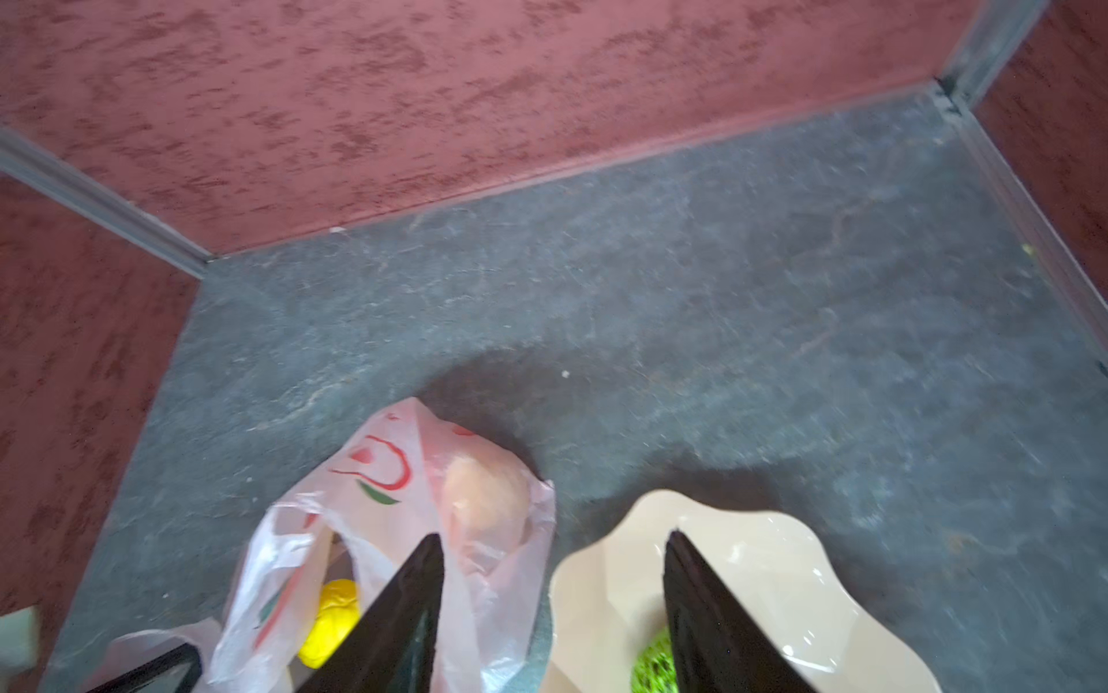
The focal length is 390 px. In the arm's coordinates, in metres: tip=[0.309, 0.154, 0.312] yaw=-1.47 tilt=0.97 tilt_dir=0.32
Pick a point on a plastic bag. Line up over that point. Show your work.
Plastic bag: at (417, 477)
Where the gripper would land: (638, 549)
Error right in the picture ≈ -0.137 m
Error up in the picture ≈ 0.044 m
Picture right, in the arm's axes = (cos(yaw), sin(yaw)) = (cos(-1.47), sin(-1.47)) = (0.101, -0.995)
Picture up, in the arm's axes = (-sin(yaw), cos(yaw)) = (0.995, 0.101)
Move = error right × picture right + error up × picture up = -0.137 × (0.101, -0.995) + 0.044 × (0.995, 0.101) = (0.030, 0.141) m
Target = tip + move = (0.309, 0.154) + (0.030, 0.141) = (0.339, 0.295) m
Length of the move = √(0.030² + 0.141²) = 0.144 m
Already lined up (within 0.02 m)? 0.144 ≥ 0.02, so no
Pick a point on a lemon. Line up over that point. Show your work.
Lemon: at (336, 619)
Where the gripper would land: (638, 549)
Error right in the picture ≈ -0.251 m
Error up in the picture ≈ -0.047 m
Picture right, in the arm's axes = (cos(yaw), sin(yaw)) = (cos(-1.47), sin(-1.47)) = (0.101, -0.995)
Picture up, in the arm's axes = (-sin(yaw), cos(yaw)) = (0.995, 0.101)
Move = error right × picture right + error up × picture up = -0.251 × (0.101, -0.995) + (-0.047) × (0.995, 0.101) = (-0.072, 0.245) m
Target = tip + move = (0.309, 0.154) + (-0.072, 0.245) = (0.237, 0.399) m
Length of the move = √((-0.072)² + 0.245²) = 0.255 m
Already lined up (within 0.02 m)? 0.255 ≥ 0.02, so no
